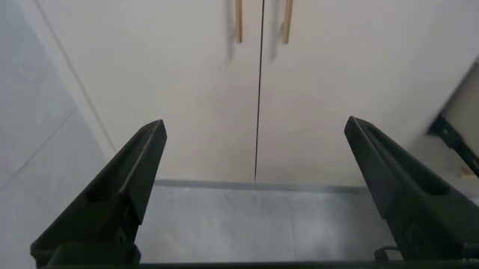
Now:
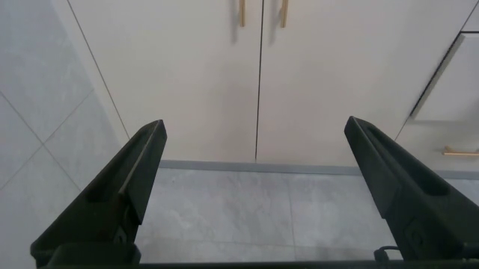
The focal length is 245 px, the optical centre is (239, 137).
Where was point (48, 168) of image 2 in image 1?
[20, 203]
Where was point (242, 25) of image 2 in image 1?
[239, 41]
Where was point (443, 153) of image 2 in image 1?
[460, 175]
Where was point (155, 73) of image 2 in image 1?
[144, 91]
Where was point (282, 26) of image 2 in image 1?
[285, 42]
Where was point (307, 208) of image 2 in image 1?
[311, 230]
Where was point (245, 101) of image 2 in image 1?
[243, 120]
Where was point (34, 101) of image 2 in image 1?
[1, 129]
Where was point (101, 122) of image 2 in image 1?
[86, 142]
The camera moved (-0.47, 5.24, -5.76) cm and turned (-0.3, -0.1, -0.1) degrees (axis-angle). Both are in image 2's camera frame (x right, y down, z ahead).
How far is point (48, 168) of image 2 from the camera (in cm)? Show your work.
Match in image 1: (20, 203)
Lens distortion: small
Corrected for the turn = (20, 203) rotated by (0.3, 0.1, 0.1) degrees = (21, 201)
Parallax in y = 201 - 168 = 33 px
Pixels from centre = 201 - 137 = 64 px
Depth = (focal length * move down - pixels from centre * move ahead) / parallax = (245 * 5.24 - 64 * (-5.76)) / 33 = (1283.8 - (-368.64)) / 33 = 1652.44 / 33 = 50.1 cm
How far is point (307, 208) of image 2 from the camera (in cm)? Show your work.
Match in image 1: (311, 230)
Lens distortion: small
Corrected for the turn = (311, 230) rotated by (0.3, 0.1, 0.1) degrees = (311, 229)
Parallax in y = 229 - 208 = 21 px
Pixels from centre = 229 - 137 = 92 px
Depth = (focal length * move down - pixels from centre * move ahead) / parallax = (245 * 5.24 - 92 * (-5.76)) / 21 = (1283.8 - (-529.92)) / 21 = 1813.72 / 21 = 86.4 cm
